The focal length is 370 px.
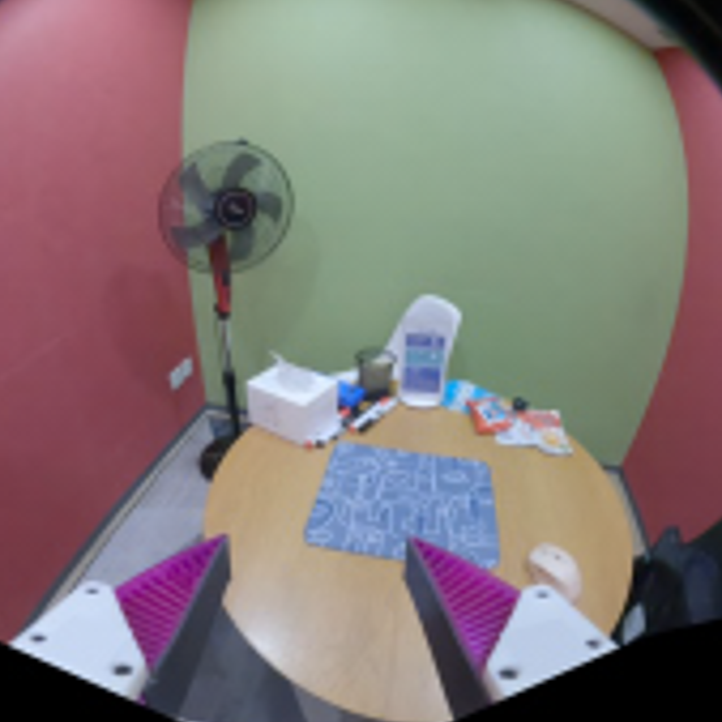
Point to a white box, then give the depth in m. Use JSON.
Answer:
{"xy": [288, 395], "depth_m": 0.684}

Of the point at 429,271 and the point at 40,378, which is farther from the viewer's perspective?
the point at 429,271

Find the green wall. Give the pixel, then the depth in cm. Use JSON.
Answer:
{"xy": [437, 121], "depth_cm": 123.1}

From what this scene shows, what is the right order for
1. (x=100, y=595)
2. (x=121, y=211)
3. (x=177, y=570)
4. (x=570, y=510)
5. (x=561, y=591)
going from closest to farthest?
(x=100, y=595), (x=177, y=570), (x=561, y=591), (x=570, y=510), (x=121, y=211)

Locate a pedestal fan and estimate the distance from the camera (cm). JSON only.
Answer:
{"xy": [228, 220], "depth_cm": 101.5}

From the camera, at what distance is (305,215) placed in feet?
4.840

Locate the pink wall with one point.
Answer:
[10,228]

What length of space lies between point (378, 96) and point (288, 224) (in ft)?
2.251

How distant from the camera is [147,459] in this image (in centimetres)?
148.8

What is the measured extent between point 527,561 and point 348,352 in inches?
52.55

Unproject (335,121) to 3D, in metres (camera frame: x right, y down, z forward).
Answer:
(-0.070, -0.976, 1.282)

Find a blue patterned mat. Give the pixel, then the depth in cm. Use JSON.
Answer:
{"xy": [399, 501], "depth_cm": 57.6}

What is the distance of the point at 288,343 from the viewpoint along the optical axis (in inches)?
68.79

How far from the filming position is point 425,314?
1.336m

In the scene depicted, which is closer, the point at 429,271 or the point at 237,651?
the point at 237,651

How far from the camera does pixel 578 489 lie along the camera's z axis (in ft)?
2.027

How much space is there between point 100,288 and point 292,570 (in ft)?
3.944

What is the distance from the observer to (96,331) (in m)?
1.105

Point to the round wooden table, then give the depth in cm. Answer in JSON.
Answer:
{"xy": [267, 506], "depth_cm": 54.9}

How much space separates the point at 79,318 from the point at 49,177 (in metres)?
0.525

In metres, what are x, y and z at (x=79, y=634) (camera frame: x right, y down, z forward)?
(-0.068, 0.066, 0.052)

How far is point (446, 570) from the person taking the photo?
120 millimetres

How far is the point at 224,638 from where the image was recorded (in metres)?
0.889
